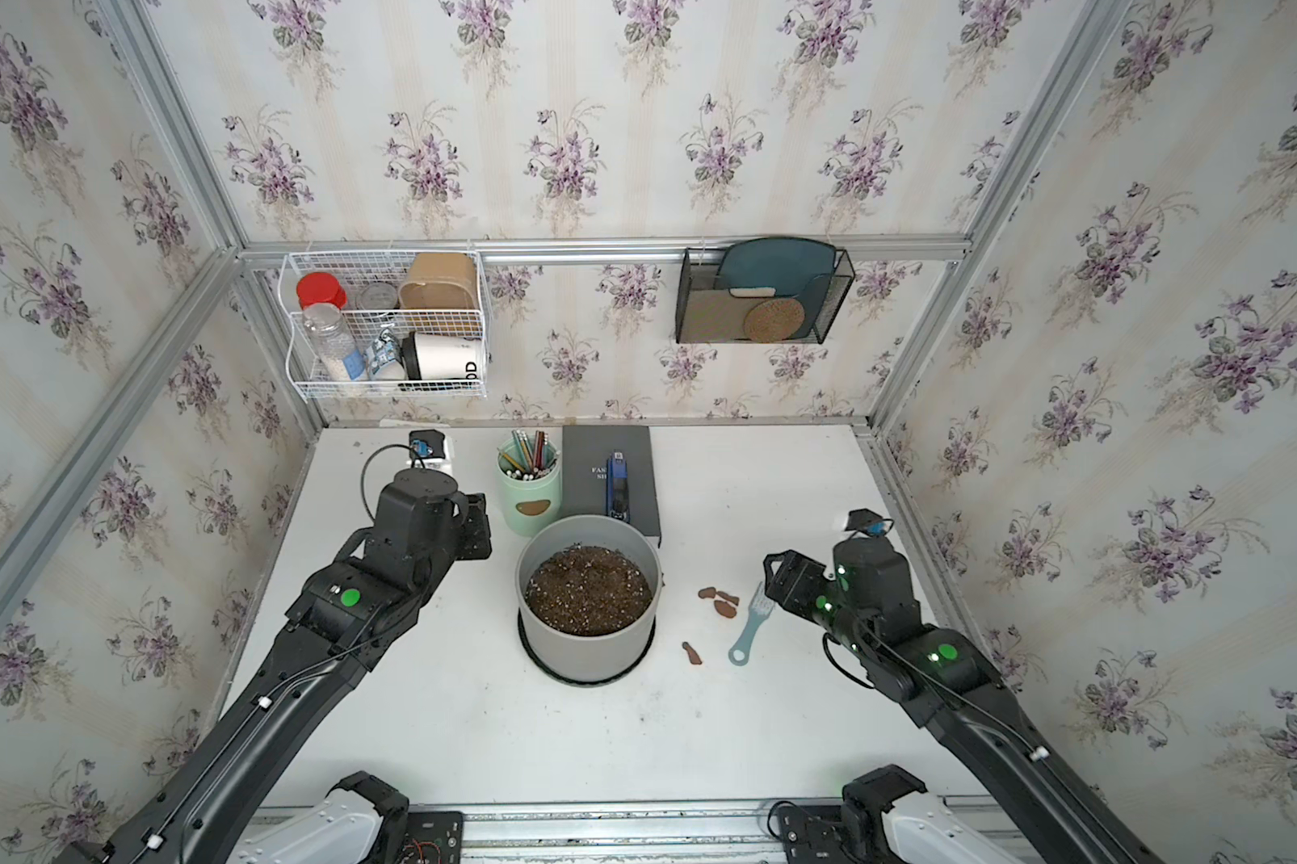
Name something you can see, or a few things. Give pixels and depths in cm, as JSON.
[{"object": "clear plastic bottle", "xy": [331, 349], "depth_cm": 92.2}, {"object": "teal plate", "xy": [797, 268], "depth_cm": 95.0}, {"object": "white cylindrical cup", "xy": [425, 358], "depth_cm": 94.2}, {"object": "round cork coaster", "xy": [769, 321], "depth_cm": 99.2}, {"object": "red lidded jar", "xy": [316, 287], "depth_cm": 93.2}]
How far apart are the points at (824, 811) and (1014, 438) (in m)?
0.632
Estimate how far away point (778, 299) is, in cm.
95.8
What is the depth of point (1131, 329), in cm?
74.9
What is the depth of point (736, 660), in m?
0.904
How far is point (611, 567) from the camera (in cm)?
90.0
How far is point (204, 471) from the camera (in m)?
0.916
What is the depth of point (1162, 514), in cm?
71.3
